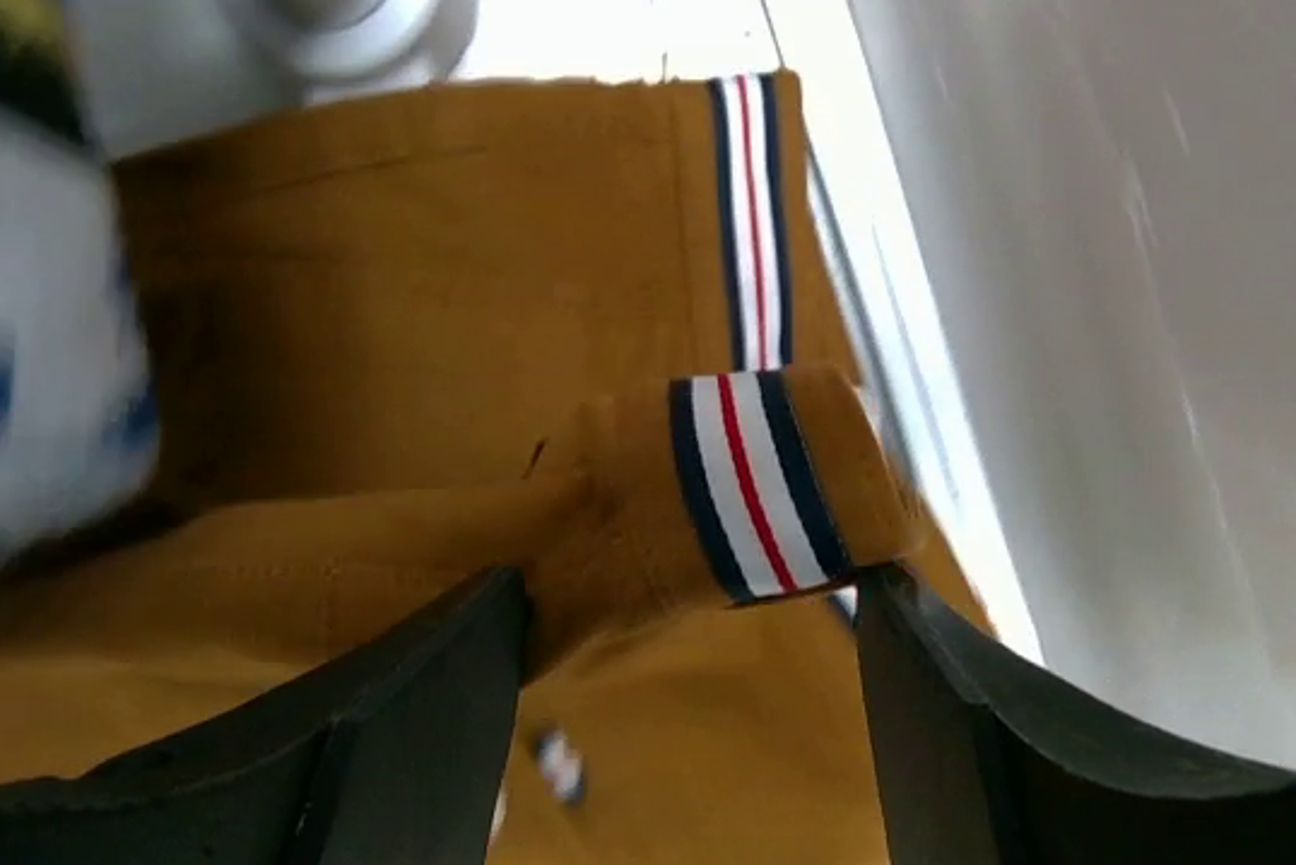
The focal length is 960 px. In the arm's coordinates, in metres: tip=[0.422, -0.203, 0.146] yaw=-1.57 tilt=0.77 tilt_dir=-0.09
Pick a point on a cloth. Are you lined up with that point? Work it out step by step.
Cloth: pixel (446, 316)
Where the gripper would land if it went straight down: (689, 580)
Offset right in the image ≈ -0.055 m
Offset up in the image ≈ 0.046 m
Image right, in the arm's axes = (cos(yaw), sin(yaw)) = (cos(-1.57), sin(-1.57)) = (0.001, -1.000)
Image up, in the arm's axes = (-sin(yaw), cos(yaw)) = (1.000, 0.001)
Move = offset right × image right + offset up × image up = -0.055 × (0.001, -1.000) + 0.046 × (1.000, 0.001) = (0.046, 0.055) m
New position = tip + move = (0.422, -0.203) + (0.046, 0.055) = (0.468, -0.148) m
Length of the move = √(0.046² + 0.055²) = 0.072 m
Lined up (within 0.02 m)? 0.072 ≥ 0.02, so no
